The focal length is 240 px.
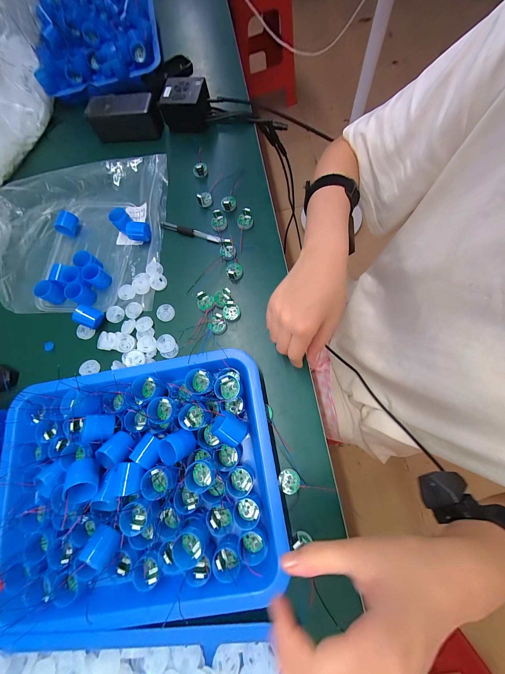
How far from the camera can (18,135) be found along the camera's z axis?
0.48 m

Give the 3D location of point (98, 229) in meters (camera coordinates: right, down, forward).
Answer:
(-0.274, -0.191, 0.432)

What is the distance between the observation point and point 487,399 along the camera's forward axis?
23.1 cm

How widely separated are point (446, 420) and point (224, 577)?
30.2 centimetres

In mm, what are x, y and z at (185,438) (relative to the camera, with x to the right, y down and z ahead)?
(-74, 113, 270)

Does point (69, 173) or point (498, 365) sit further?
point (69, 173)

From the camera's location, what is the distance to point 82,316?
13.83 inches

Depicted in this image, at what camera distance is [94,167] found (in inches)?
17.35

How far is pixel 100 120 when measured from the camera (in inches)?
17.93

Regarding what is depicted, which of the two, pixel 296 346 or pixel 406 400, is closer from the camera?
pixel 296 346

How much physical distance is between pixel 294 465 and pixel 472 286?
26.5 centimetres

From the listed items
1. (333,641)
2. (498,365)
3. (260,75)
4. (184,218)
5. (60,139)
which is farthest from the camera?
(260,75)

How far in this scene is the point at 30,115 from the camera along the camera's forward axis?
49.2 centimetres

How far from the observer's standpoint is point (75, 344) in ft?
1.24

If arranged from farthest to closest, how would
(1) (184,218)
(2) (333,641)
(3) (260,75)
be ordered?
(3) (260,75) → (1) (184,218) → (2) (333,641)

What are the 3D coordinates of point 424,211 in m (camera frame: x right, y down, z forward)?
(0.203, -0.148, 0.286)

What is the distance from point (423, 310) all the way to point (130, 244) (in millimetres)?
452

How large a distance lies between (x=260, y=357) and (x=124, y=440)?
19.0 cm

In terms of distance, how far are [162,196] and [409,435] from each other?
56.8 cm

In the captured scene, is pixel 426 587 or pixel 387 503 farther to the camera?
pixel 387 503

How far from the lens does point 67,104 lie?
529mm

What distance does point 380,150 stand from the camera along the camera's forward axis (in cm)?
28.2

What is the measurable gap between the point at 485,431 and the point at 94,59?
901 millimetres
